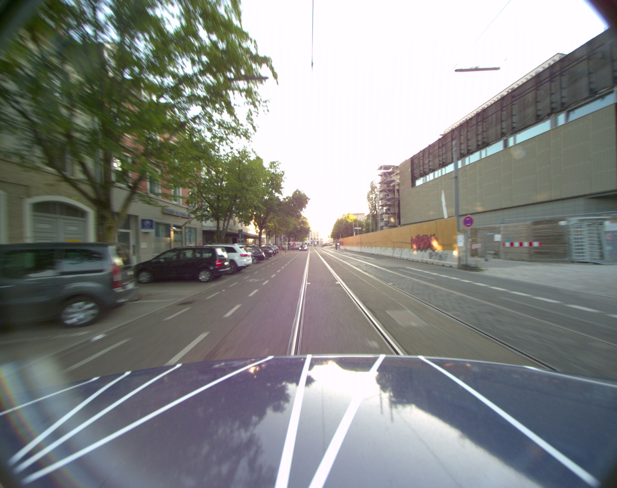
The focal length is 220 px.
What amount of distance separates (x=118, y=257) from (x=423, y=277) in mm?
11127

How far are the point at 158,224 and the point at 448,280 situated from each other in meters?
18.1

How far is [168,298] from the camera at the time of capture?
7558 millimetres

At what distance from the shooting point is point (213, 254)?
396 inches

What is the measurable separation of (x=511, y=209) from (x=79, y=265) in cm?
3741

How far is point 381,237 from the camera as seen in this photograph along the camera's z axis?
1019 inches

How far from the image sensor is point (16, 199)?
8.01m

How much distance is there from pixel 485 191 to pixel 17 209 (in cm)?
4153

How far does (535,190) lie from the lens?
942 inches

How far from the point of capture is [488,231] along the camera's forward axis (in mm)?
16691

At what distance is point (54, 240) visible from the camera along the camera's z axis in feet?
30.6

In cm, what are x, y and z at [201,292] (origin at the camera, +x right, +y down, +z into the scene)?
(-425, 181, 847)

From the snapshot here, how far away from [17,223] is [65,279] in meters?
7.09

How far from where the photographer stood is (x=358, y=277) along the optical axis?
10554 millimetres

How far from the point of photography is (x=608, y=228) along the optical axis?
11.5m

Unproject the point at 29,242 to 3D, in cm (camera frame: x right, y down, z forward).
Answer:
(-1082, -16, 838)

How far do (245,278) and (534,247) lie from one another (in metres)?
16.7

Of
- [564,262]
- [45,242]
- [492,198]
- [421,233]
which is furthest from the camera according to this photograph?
[492,198]

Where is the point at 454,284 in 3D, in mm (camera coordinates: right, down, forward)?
(5619, 1464, 8399)

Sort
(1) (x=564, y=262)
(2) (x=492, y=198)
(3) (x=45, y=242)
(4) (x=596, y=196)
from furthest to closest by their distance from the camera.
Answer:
1. (2) (x=492, y=198)
2. (4) (x=596, y=196)
3. (1) (x=564, y=262)
4. (3) (x=45, y=242)

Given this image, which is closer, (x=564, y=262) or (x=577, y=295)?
(x=577, y=295)

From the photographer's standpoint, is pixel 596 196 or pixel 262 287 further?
pixel 596 196

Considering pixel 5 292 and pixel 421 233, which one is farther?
pixel 421 233
